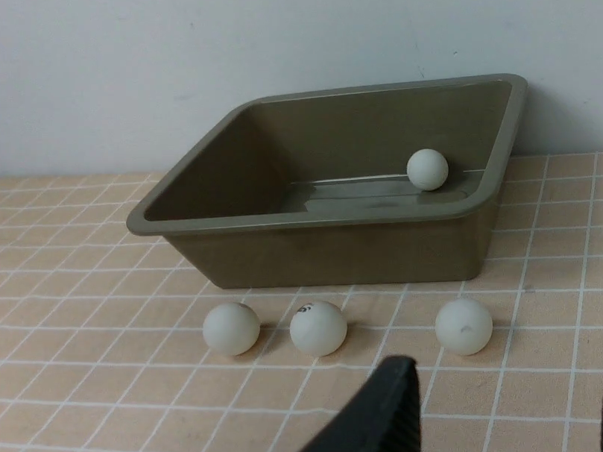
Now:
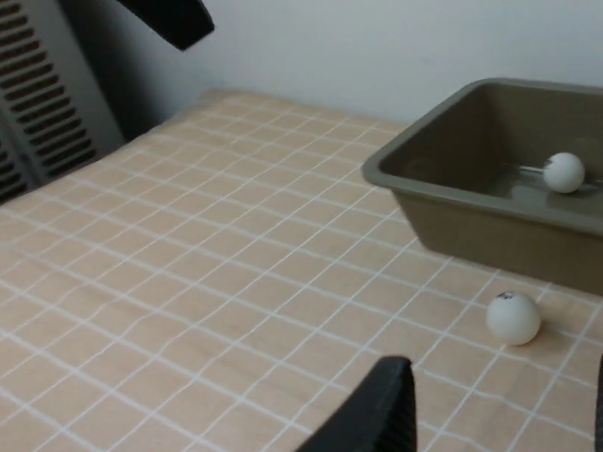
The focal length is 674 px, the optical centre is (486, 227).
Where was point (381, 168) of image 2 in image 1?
[147, 216]
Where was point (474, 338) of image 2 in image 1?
[285, 360]
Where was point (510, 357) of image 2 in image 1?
[324, 368]
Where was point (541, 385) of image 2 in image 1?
[357, 383]
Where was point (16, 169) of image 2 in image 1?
out of view
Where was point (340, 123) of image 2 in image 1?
[108, 187]
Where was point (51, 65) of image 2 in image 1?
out of view
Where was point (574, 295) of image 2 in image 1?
[376, 290]
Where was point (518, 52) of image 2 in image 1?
[270, 72]
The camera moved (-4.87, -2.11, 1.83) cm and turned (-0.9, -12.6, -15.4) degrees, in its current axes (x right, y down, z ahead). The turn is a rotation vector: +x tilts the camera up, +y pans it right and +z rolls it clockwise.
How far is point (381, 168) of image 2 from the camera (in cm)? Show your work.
Same point in image 1: (147, 216)
Lens distortion: small
With the camera's turn undone = (147, 216) rotated by (0.9, 12.6, 15.4) degrees = (330, 143)
Parallax in x = 330 - 381 = -51 px
Pixels from centre = 330 - 486 = -156 px
Depth = (focal length · move right - pixels from centre · move ahead) / parallax = (674 · (-4.87) - (-156) · 1.83) / (-51) = (-3282.38 - (-285.48)) / (-51) = -2996.9 / (-51) = 58.8 cm
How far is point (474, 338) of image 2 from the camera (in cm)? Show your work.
Same point in image 1: (285, 360)
Lens distortion: small
With the camera's turn undone = (285, 360) rotated by (0.9, 12.6, 15.4) degrees = (412, 307)
Parallax in x = 412 - 474 = -62 px
Pixels from centre = 412 - 486 = -74 px
Depth = (focal length · move right - pixels from centre · move ahead) / parallax = (674 · (-4.87) - (-74) · 1.83) / (-62) = (-3282.38 - (-135.42)) / (-62) = -3146.96 / (-62) = 50.8 cm
